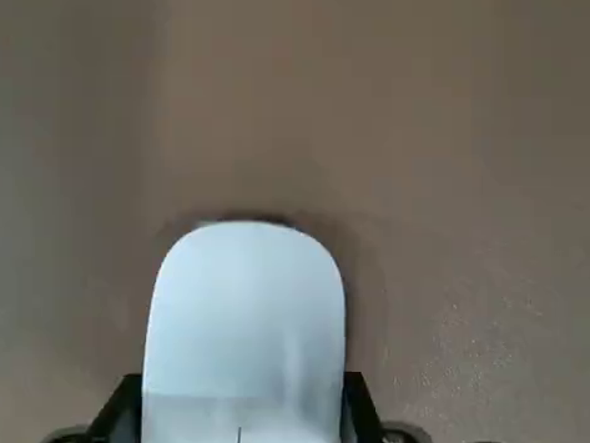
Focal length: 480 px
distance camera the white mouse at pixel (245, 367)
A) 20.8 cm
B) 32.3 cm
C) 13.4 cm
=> C)
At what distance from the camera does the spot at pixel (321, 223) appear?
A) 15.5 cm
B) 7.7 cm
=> A)
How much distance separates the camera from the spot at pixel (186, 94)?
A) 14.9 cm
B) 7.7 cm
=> A)
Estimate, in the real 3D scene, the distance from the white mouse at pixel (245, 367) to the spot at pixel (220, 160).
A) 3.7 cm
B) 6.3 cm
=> B)
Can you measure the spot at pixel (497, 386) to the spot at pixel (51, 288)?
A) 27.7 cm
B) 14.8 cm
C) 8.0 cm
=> B)
